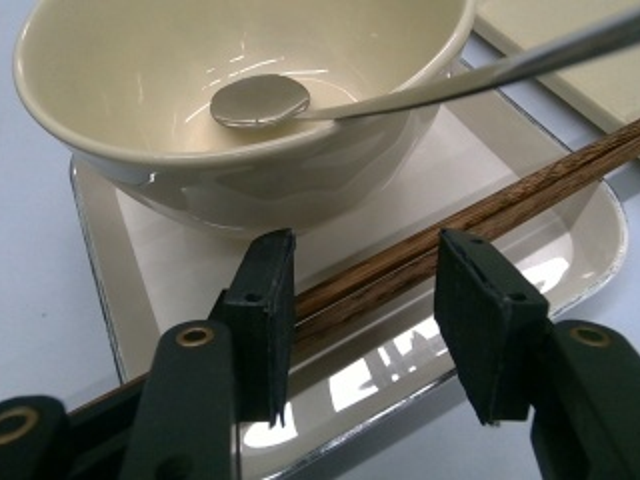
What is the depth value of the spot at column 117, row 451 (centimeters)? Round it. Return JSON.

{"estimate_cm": 6}

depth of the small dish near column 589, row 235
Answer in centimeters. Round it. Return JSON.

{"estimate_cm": 13}

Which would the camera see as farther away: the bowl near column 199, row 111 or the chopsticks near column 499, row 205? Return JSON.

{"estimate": "bowl"}

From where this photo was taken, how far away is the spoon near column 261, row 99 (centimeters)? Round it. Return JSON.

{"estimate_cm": 16}

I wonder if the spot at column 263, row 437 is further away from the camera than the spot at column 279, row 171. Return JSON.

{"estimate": true}

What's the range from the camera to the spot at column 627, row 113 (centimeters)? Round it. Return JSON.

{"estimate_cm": 16}

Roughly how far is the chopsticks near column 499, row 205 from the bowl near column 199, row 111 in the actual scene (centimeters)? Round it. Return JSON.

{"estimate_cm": 11}

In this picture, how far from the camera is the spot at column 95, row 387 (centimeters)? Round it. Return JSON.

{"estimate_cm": 13}

